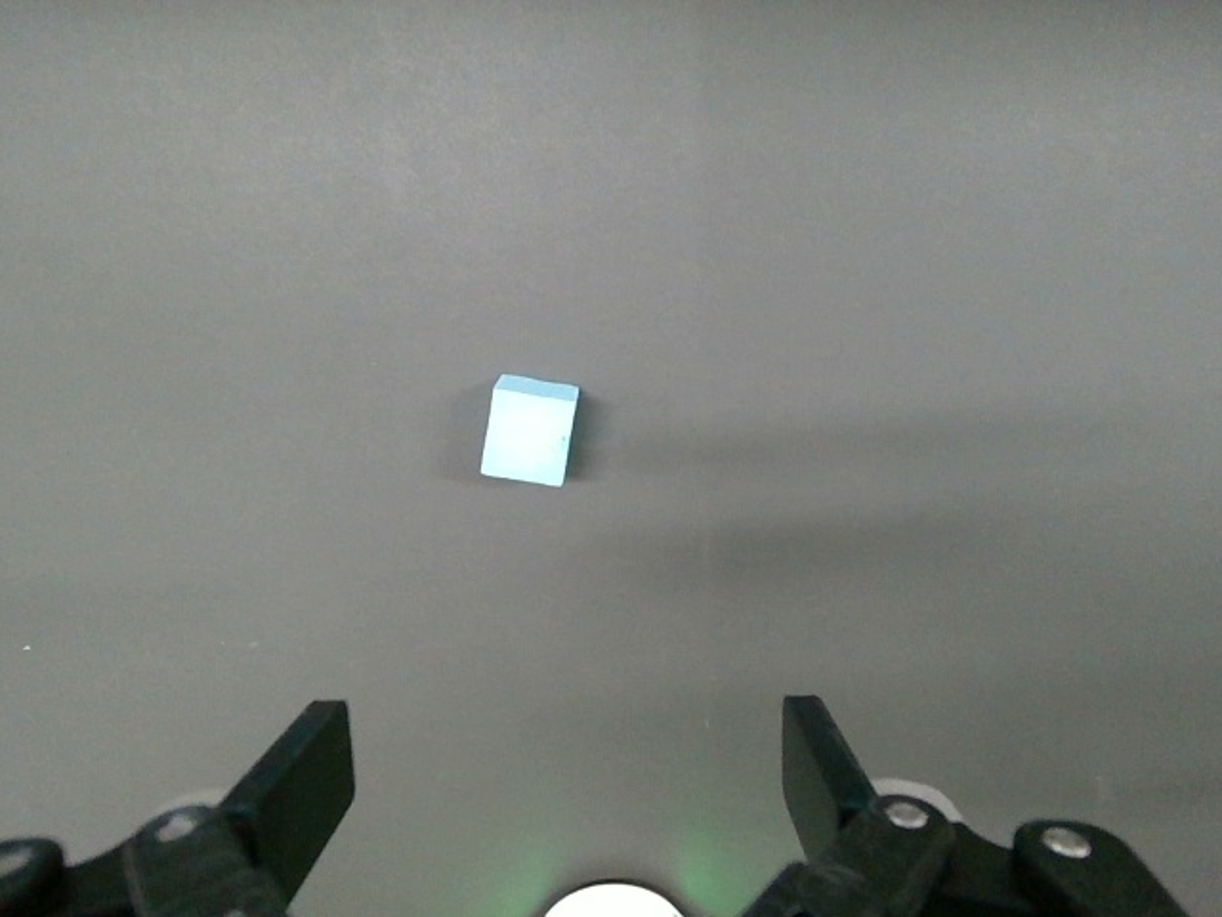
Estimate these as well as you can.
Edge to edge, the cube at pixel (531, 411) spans 0.057 meters.
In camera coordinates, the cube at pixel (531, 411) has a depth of 0.508 meters.
